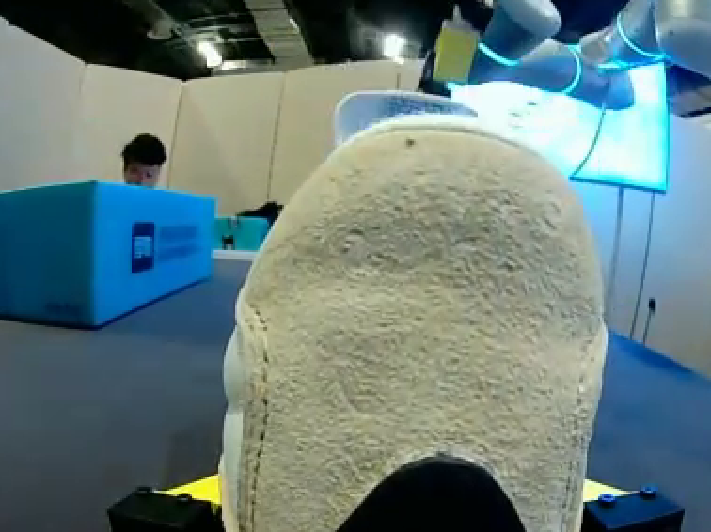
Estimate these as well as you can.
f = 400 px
| 3D distance between the surface at x=279, y=168 and the surface at x=644, y=239 | 233 cm |
| distance from the surface at x=510, y=100 to the surface at x=183, y=164 | 217 cm |
| the surface at x=629, y=170 depth estimate | 131 cm |
| sensor-to-surface at x=644, y=239 distance | 197 cm |
